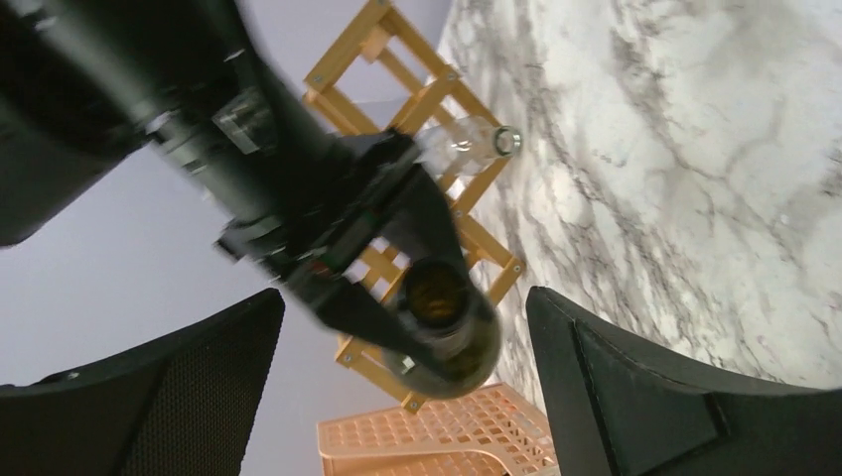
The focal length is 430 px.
If the gripper's fingertips can travel only 520 mm, is the light-wood lattice wine rack at [378, 25] out of reach? Answer: No.
In this photo, is the bottle at [463, 144] on the right or the left side of the gripper? Answer: right
Will moving the gripper forward by 200 mm overshoot the bottle at [463, 144] at the fingertips? Answer: No.
Toward the bottle at [463, 144] in the image: is the light-wood lattice wine rack at [378, 25] moved up or down? Answer: down
